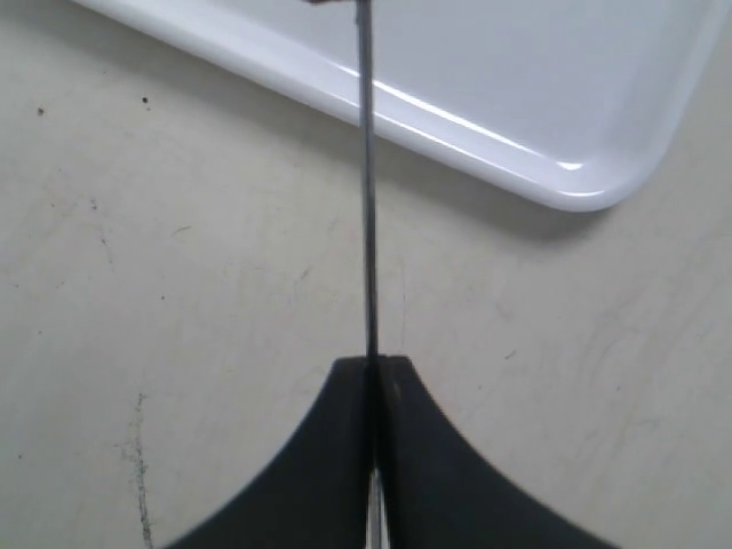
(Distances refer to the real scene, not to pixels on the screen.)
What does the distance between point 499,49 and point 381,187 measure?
0.210 ft

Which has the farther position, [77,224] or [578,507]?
[578,507]

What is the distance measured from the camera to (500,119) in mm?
203

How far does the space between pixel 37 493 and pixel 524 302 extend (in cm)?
19.1

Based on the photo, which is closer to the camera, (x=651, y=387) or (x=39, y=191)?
(x=39, y=191)

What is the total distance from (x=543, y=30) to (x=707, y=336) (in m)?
0.132

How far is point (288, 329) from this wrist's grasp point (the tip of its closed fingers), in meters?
0.091

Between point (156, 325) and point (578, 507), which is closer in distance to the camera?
point (156, 325)

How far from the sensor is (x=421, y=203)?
205mm

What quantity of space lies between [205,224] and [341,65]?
2.89 inches

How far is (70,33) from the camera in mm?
190

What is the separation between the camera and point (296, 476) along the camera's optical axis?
0.242 ft

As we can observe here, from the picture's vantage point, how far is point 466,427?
216 millimetres

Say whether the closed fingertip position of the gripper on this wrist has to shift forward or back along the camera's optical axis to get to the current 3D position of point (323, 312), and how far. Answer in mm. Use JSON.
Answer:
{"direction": "forward", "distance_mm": 87}

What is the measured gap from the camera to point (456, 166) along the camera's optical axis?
7.84 inches

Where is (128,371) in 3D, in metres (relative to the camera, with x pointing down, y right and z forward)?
(0.044, -0.084, 0.203)

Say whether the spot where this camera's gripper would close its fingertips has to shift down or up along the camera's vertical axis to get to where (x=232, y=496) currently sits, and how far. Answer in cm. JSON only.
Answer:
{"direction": "down", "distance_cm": 6.0}

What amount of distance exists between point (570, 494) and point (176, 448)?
0.497 feet

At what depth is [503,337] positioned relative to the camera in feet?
0.700

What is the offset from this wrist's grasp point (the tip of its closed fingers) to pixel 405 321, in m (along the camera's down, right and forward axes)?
(-0.005, 0.014, 0.090)

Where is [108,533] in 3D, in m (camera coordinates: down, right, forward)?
(0.105, -0.094, 0.209)

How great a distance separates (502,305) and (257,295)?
0.299 ft

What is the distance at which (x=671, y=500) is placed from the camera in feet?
0.740

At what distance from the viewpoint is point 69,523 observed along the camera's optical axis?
8.17 inches

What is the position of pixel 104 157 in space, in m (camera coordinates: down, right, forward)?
(-0.032, -0.089, 0.195)
